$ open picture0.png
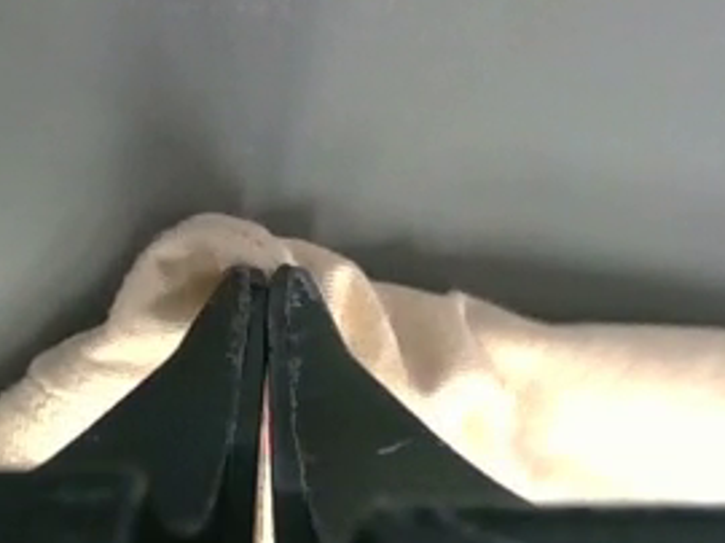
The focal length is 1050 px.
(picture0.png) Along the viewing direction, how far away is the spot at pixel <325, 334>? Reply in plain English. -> Its depth is about 0.118 m.
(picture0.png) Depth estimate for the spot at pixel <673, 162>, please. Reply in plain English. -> The depth is 0.196 m.
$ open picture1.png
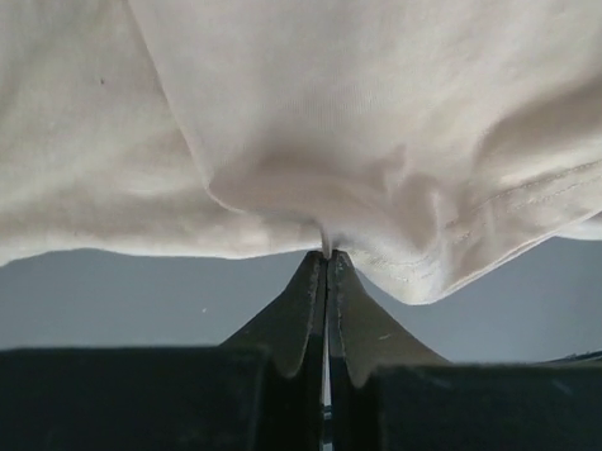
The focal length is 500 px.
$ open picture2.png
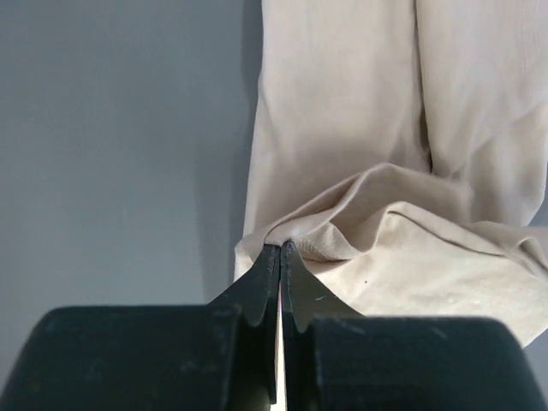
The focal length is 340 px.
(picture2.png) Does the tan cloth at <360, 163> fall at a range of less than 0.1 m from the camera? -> No
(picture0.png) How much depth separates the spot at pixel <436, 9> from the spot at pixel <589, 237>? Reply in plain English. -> About 0.047 m.
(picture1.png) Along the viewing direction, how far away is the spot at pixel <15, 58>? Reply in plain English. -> About 0.119 m.
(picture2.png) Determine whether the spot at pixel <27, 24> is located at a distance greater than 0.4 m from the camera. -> No
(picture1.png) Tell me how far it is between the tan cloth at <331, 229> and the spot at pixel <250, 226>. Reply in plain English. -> About 0.032 m.
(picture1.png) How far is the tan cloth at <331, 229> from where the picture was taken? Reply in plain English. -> I'd say 0.151 m.
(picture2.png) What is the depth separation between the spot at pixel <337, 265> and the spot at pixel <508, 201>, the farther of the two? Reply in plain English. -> The spot at pixel <508, 201> sits 0.042 m further back.
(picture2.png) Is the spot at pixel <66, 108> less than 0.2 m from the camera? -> Yes
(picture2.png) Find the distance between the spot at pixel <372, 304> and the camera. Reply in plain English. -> Around 0.205 m.
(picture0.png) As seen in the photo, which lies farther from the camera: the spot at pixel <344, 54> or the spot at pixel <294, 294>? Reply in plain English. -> The farther one is the spot at pixel <344, 54>.
